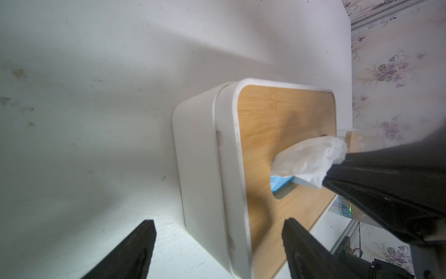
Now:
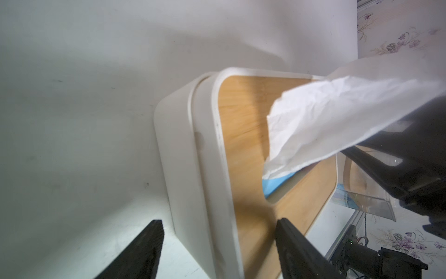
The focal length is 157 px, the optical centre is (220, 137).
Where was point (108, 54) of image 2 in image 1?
[140, 60]
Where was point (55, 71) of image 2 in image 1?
[97, 72]
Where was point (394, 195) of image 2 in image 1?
moved
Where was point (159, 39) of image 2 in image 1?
[181, 50]
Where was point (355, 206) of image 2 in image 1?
[350, 215]
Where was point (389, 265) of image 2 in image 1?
[380, 277]
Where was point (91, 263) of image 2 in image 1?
[112, 245]
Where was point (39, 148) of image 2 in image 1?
[79, 137]
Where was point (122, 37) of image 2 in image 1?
[151, 47]
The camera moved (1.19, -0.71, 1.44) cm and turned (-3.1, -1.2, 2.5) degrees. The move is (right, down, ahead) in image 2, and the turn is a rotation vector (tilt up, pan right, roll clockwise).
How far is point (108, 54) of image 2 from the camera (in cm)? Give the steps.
Same point in image 1: (140, 60)
Lens distortion: small, but non-square pixels can throw off triangulation
Depth by eye ≈ 10.1 cm
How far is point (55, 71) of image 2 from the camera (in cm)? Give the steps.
Same point in image 1: (97, 72)
Lens distortion: small
With the camera's turn undone = (97, 72) rotated by (3.1, 1.2, -2.5) degrees = (97, 68)
Parallax in x = 97 - 55 = 42 px
Pixels from centre = 97 - 220 = -123 px
Depth = (focal length × move right - pixels from centre × move ahead) / parallax = (157 × 1.19 - (-123) × 1.44) / 42 = (186.83 - (-177.12)) / 42 = 363.95 / 42 = 8.7 cm
